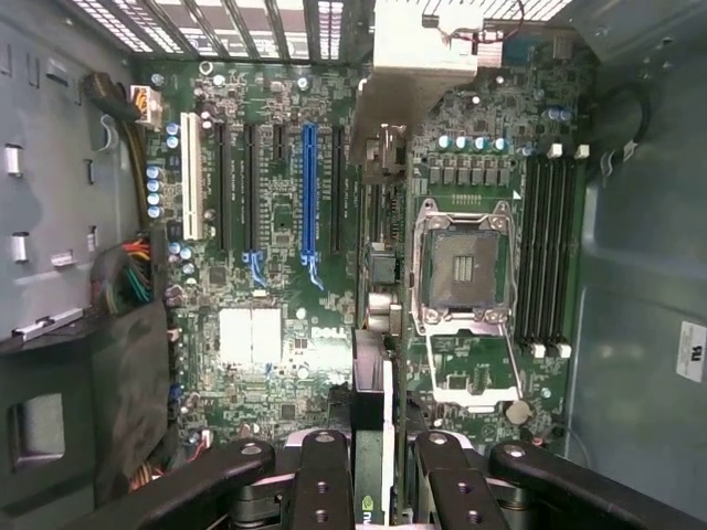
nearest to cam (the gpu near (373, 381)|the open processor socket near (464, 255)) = The gpu
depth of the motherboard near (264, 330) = 12.6 in
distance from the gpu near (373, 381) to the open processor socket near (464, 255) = 8.5 in
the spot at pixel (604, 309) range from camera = 11.9 in
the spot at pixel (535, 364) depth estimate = 13.5 in
